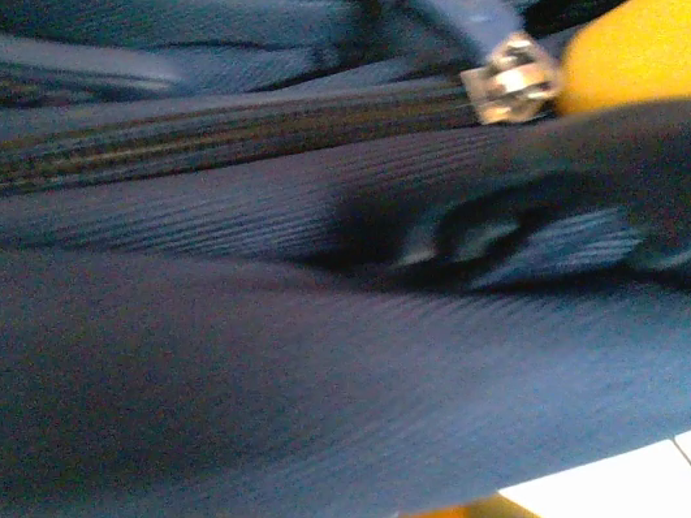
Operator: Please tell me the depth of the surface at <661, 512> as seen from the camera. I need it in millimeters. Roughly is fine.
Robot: 213 mm
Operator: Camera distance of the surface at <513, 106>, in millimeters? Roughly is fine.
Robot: 73 mm
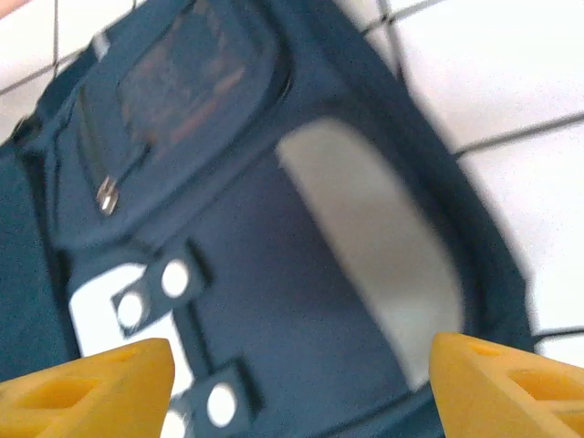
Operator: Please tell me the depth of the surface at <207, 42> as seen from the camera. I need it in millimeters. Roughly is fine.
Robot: 190 mm
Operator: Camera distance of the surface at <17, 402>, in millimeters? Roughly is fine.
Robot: 62 mm
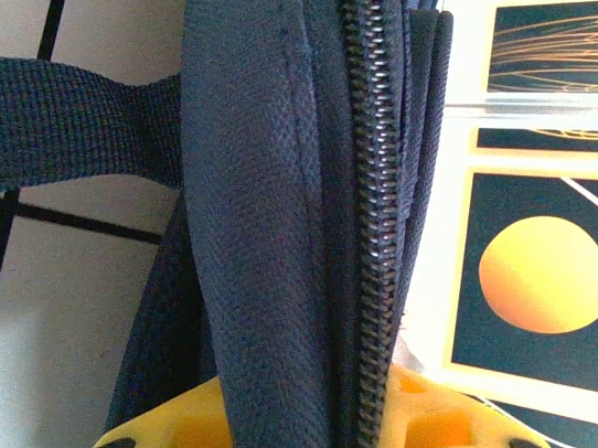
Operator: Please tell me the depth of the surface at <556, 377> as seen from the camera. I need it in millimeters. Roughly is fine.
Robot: 623 mm
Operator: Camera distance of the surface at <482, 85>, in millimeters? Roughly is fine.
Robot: 668 mm
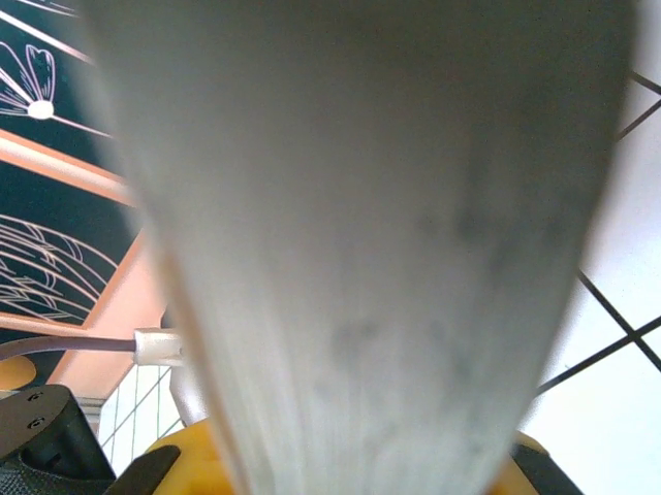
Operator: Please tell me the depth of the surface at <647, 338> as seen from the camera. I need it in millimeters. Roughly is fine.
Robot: 208 mm
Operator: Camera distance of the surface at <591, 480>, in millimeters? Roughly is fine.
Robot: 207 mm
